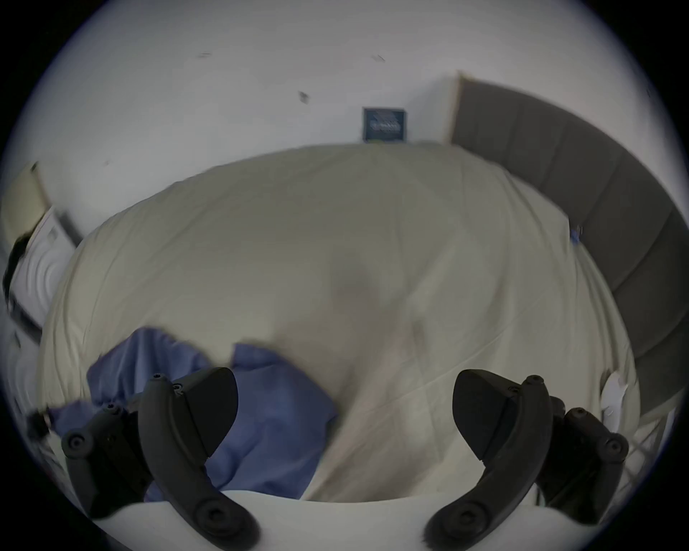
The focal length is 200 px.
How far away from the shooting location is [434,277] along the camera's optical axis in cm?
23.5

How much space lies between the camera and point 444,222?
29.7 cm

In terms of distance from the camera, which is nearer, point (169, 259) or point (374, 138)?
point (169, 259)

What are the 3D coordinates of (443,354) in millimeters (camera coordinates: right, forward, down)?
(99, 180, 79)

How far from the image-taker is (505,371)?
15.8 centimetres

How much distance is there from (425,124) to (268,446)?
103.6 centimetres

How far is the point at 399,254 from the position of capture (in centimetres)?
26.1

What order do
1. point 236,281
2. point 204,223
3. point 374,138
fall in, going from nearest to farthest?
point 236,281, point 204,223, point 374,138

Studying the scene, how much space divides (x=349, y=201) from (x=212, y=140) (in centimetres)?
67.5

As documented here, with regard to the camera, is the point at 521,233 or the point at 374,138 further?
the point at 374,138

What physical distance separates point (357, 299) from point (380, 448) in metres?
0.154

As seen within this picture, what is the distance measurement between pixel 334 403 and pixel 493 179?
569 millimetres

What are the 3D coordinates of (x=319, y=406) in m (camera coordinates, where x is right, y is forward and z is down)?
(-0.022, 0.153, 0.114)

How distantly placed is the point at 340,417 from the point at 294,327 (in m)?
0.102

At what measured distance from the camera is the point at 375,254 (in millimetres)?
263

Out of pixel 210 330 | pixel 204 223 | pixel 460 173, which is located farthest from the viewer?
pixel 460 173

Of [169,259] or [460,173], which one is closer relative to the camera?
[169,259]

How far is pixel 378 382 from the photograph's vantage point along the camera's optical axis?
16.9cm

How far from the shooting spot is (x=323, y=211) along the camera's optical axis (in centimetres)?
32.7

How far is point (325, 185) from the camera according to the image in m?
0.387

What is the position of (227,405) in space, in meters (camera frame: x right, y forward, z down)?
(-0.054, 0.071, 0.060)

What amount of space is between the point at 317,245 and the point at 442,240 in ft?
0.594

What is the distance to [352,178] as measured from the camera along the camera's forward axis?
1.321 feet
